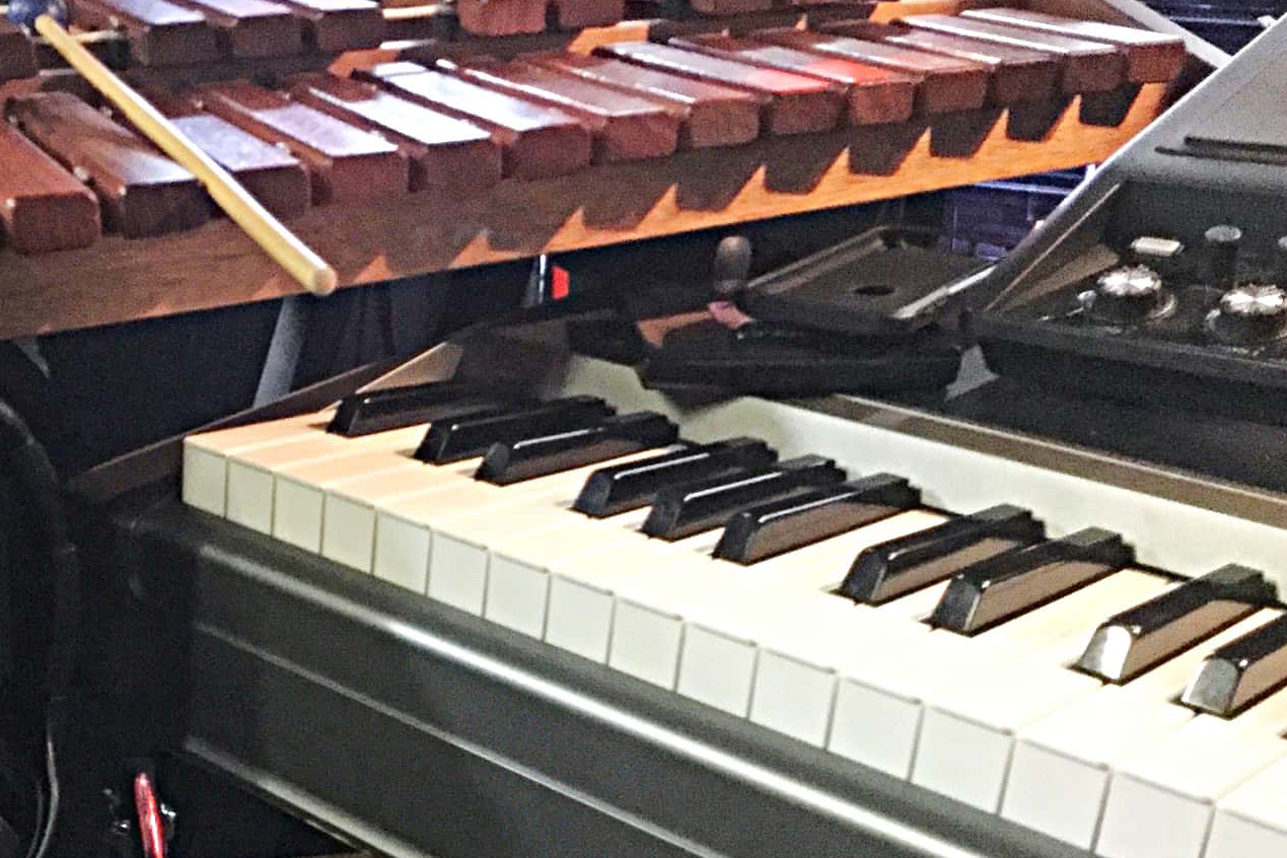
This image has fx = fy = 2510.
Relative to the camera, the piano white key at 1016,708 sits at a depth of 65.9 centimeters.
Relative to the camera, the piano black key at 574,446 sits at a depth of 84.5 centimeters.
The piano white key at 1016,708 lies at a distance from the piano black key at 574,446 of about 22.4 centimeters.
